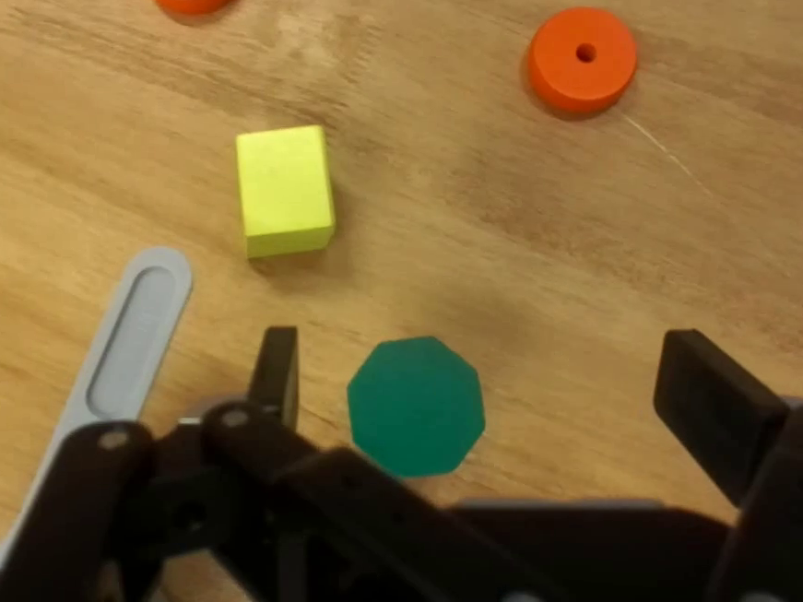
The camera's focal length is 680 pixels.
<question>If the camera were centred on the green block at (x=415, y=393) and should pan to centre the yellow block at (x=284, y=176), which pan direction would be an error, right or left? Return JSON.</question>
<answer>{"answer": "right"}</answer>
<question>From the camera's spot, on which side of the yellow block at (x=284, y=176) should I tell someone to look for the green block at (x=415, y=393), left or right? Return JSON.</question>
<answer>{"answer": "right"}</answer>
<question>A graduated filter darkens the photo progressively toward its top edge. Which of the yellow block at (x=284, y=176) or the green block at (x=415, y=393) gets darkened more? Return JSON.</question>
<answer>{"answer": "the yellow block"}</answer>
